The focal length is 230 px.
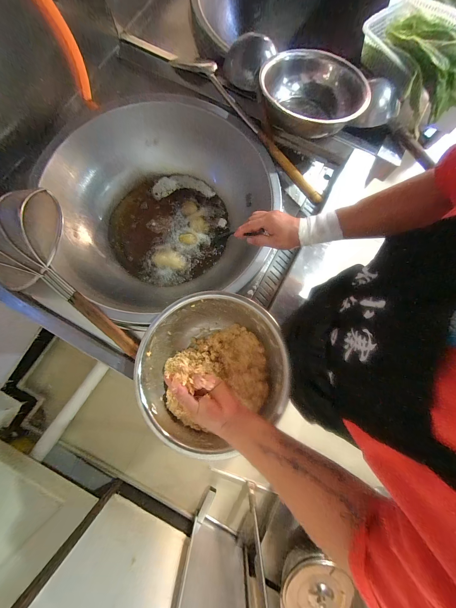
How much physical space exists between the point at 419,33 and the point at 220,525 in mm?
2176

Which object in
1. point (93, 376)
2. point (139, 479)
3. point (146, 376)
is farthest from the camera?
point (93, 376)

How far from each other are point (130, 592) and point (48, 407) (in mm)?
923

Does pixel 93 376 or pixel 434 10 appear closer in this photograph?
pixel 434 10

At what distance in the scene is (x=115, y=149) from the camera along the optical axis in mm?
850

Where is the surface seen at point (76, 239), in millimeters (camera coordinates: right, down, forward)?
(-524, -224, 796)

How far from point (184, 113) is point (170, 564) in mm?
1828

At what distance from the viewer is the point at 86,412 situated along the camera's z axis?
1.38m

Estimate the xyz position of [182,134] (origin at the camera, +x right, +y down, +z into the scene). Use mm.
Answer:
(-165, -619, 842)

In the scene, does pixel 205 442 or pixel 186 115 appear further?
pixel 186 115

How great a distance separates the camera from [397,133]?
75.3 cm

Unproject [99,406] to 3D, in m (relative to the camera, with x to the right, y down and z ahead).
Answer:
(-0.798, 0.637, 1.425)

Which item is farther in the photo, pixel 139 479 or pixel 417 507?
pixel 139 479

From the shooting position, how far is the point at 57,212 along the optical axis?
0.68 metres

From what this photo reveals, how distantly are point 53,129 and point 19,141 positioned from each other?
0.468 feet

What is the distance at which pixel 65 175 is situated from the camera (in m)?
0.78

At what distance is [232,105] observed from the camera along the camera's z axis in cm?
80.0

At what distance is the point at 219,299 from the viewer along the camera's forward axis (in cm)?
59.2

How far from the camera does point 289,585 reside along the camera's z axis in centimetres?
98.2

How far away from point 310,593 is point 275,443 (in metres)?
1.19

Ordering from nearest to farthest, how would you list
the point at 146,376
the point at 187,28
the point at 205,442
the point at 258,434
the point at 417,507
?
the point at 417,507
the point at 258,434
the point at 205,442
the point at 146,376
the point at 187,28

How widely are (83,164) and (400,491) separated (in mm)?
1111

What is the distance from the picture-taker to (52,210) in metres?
0.67
